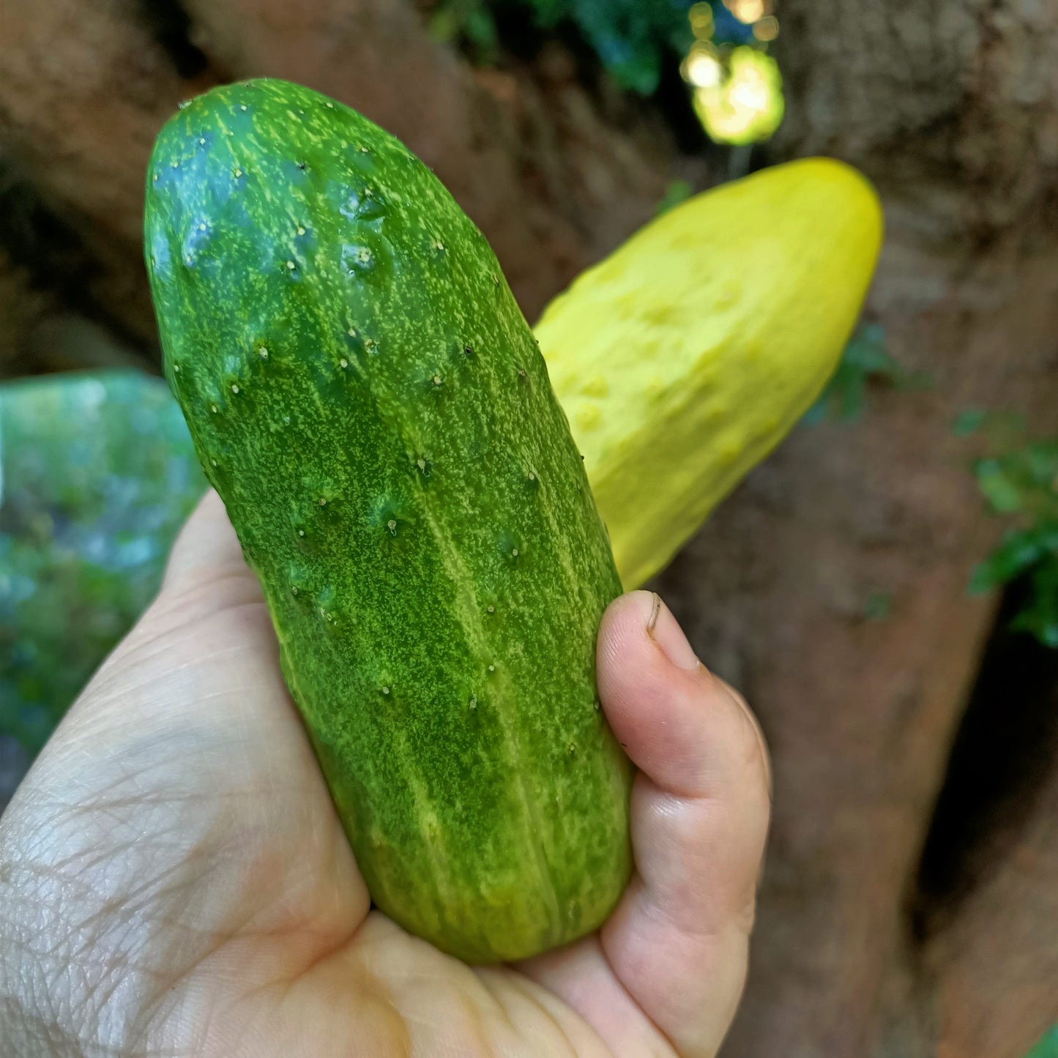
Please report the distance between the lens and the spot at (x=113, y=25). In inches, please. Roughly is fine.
9
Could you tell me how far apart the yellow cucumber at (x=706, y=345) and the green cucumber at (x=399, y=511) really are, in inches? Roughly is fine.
3
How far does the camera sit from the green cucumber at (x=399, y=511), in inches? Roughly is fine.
7
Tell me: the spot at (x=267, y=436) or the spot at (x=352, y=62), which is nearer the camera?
spot at (x=267, y=436)
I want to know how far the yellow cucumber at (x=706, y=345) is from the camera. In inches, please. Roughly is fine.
9
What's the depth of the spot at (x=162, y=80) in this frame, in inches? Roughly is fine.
10
